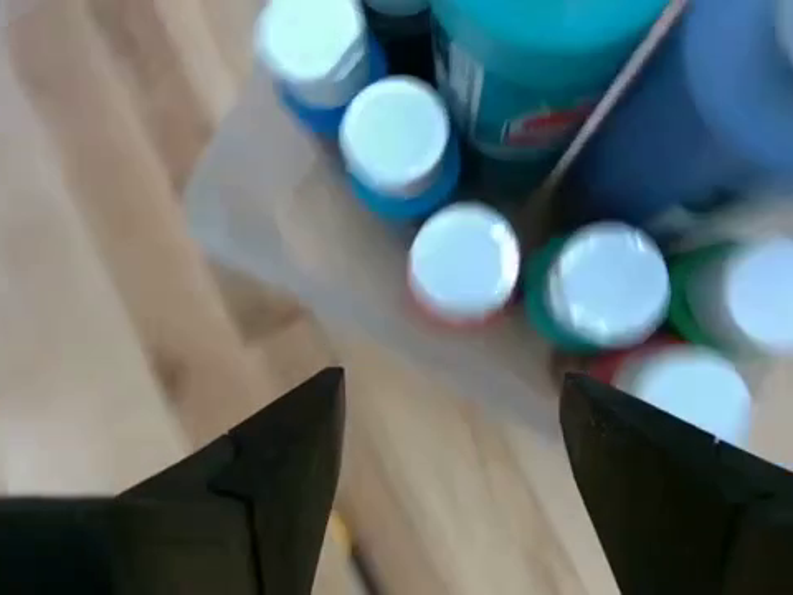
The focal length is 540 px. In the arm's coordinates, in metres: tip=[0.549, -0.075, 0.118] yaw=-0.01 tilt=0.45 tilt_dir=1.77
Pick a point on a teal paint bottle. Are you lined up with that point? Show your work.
Teal paint bottle: pixel (531, 57)
Where the gripper would land: (459, 365)
Gap right in the picture ≈ 0.013 m
Gap up in the picture ≈ 0.062 m
Picture right, in the arm's axes = (cos(yaw), sin(yaw)) = (cos(-0.01), sin(-0.01)) = (1.000, -0.010)
Picture up, in the arm's axes = (-sin(yaw), cos(yaw)) = (0.010, 1.000)
Move = gap right · picture right + gap up · picture up = 0.013 · (1.000, -0.010) + 0.062 · (0.010, 1.000) = (0.014, 0.062) m
Goal = tip + move = (0.549, -0.075) + (0.014, 0.062) = (0.563, -0.013) m
Length of the move = √(0.014² + 0.062²) = 0.064 m
Lined up (within 0.02 m)? 0.064 ≥ 0.02, so no
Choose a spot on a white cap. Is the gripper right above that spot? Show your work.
White cap: pixel (395, 121)
Where the gripper would land: (459, 365)
Gap right in the picture ≈ -0.015 m
Gap up in the picture ≈ 0.065 m
Picture right, in the arm's axes = (cos(yaw), sin(yaw)) = (cos(-0.01), sin(-0.01)) = (1.000, -0.010)
Picture up, in the arm's axes = (-sin(yaw), cos(yaw)) = (0.010, 1.000)
Move = gap right · picture right + gap up · picture up = -0.015 · (1.000, -0.010) + 0.065 · (0.010, 1.000) = (-0.014, 0.065) m
Goal = tip + move = (0.549, -0.075) + (-0.014, 0.065) = (0.535, -0.010) m
Length of the move = √((-0.014)² + 0.065²) = 0.066 m
Lined up (within 0.02 m)? 0.066 ≥ 0.02, so no
